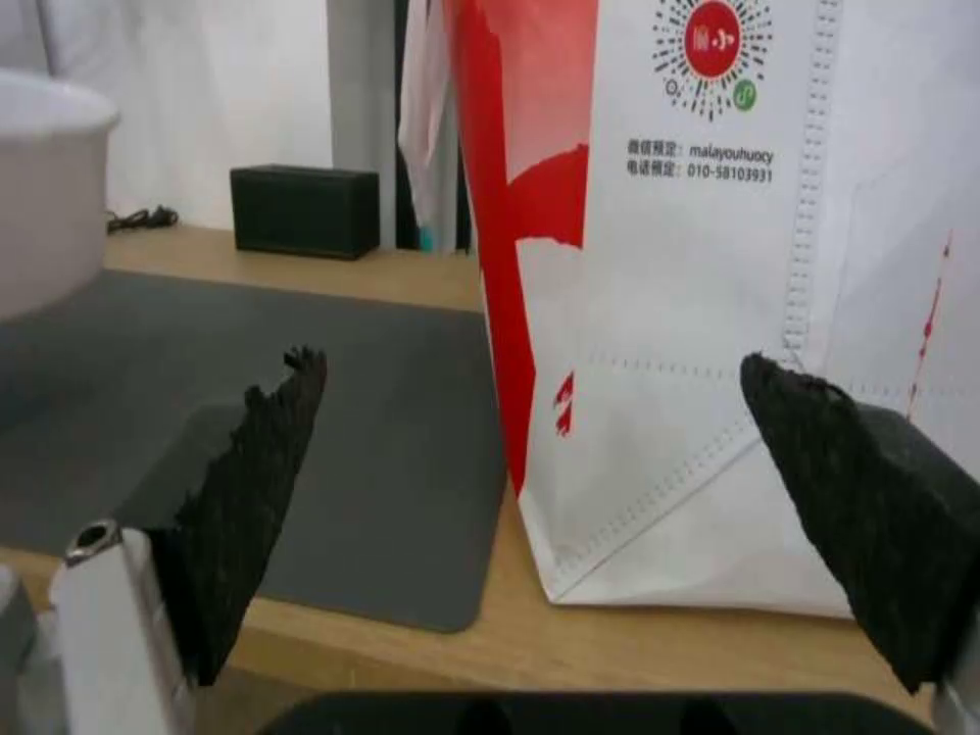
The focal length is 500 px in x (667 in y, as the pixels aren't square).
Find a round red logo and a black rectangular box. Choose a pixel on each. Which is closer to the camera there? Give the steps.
Round red logo: pixel (713, 46), depth ≈ 19.1 cm
Black rectangular box: pixel (304, 209), depth ≈ 77.0 cm
Compare the depths: 19.1 < 77.0
Closer: round red logo
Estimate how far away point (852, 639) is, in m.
0.244
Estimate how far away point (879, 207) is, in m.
0.195
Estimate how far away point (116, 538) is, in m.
0.067
